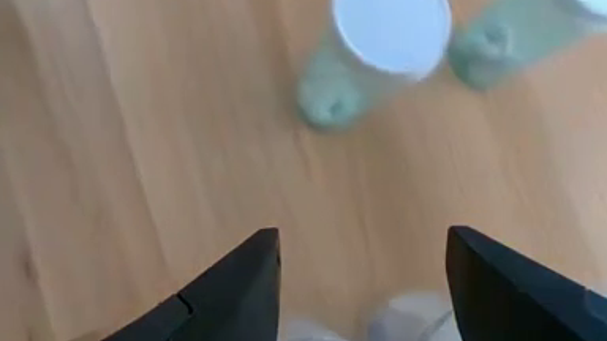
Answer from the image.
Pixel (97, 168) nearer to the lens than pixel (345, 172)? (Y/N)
N

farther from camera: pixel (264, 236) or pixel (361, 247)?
Pixel (361, 247)

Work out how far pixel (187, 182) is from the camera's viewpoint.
15.1 centimeters

